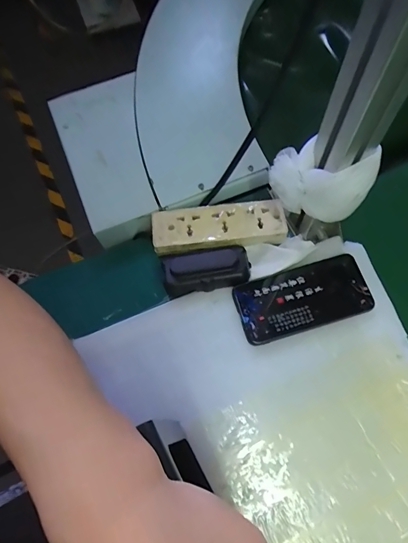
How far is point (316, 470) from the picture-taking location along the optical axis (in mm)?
388

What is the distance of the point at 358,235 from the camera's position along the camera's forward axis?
650mm

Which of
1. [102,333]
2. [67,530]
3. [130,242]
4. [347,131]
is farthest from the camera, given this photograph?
[130,242]

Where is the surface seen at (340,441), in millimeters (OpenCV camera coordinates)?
(144, 180, 397)

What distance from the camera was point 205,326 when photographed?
1.470ft

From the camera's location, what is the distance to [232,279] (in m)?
0.455

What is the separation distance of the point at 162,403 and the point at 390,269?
483 millimetres

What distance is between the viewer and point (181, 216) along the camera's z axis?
0.478 metres

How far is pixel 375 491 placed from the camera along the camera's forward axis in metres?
0.381

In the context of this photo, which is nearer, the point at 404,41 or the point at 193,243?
the point at 404,41

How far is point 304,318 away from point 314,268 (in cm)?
6.4

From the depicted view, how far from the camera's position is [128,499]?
0.178 metres

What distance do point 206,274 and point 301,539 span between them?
28.9 cm

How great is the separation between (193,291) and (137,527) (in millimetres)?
305

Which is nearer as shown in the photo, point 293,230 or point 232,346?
point 232,346

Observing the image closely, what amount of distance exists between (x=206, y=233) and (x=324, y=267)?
0.150 m

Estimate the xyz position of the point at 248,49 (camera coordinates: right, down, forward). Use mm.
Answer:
(76, -378, 638)

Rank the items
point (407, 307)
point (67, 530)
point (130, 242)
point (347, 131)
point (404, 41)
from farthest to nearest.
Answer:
point (407, 307) → point (130, 242) → point (347, 131) → point (404, 41) → point (67, 530)

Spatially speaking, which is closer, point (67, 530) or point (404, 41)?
point (67, 530)

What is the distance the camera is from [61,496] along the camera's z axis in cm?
17.7

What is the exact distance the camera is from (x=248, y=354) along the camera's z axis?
17.00 inches

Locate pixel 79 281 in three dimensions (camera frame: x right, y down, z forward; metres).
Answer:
(-0.173, 0.014, 0.521)

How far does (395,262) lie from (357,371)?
0.330 m
